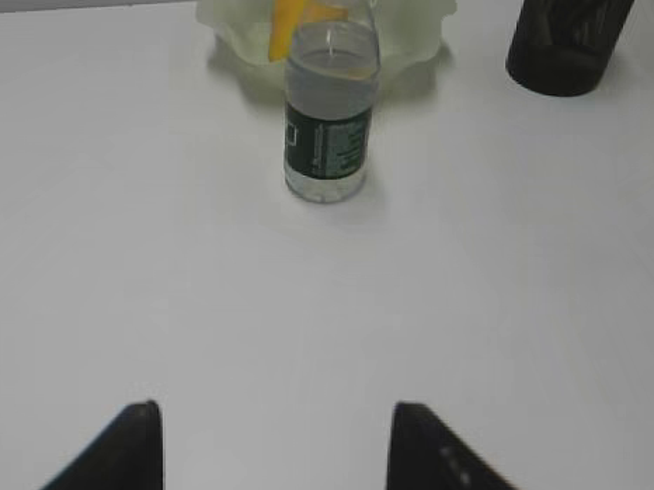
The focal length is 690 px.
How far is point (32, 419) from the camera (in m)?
0.382
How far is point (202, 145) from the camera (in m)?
0.534
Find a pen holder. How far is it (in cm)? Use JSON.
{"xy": [567, 27], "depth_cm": 53.2}
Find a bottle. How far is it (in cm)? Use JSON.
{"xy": [331, 96], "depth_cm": 42.6}
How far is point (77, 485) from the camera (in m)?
0.089
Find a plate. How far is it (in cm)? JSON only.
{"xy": [413, 13], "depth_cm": 59.6}
